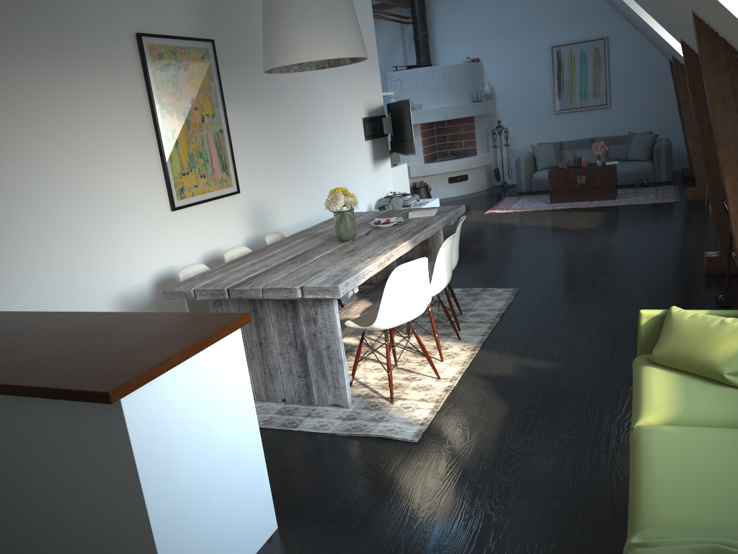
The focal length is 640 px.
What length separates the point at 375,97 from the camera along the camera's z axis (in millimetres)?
7725

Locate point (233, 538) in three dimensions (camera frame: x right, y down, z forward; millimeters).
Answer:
(-502, 965, 2360)

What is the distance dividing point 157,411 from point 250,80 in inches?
156

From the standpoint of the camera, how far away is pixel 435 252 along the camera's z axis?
17.2 feet

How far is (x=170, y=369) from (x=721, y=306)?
389 cm

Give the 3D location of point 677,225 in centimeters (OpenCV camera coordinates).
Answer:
(340, -57, 705)

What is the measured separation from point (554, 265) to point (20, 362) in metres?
4.88

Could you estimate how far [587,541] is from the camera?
231cm

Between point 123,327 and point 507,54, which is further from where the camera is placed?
point 507,54

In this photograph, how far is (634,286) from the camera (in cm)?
514

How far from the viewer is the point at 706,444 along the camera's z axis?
201 centimetres

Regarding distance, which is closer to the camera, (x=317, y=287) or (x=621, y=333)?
(x=317, y=287)

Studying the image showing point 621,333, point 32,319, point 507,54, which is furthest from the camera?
point 507,54

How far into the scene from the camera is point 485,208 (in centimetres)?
993

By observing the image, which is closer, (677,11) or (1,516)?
(1,516)

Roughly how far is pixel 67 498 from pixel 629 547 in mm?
1740

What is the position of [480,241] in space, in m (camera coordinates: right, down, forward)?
(1.32, -0.42, 7.59)

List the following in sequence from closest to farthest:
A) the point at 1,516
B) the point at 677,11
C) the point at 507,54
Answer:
the point at 1,516 < the point at 677,11 < the point at 507,54

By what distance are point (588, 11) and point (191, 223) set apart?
912 centimetres

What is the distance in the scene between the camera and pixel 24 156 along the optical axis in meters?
3.45

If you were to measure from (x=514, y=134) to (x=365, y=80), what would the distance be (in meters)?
5.37

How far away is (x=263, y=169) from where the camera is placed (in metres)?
5.52

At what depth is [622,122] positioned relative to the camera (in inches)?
443
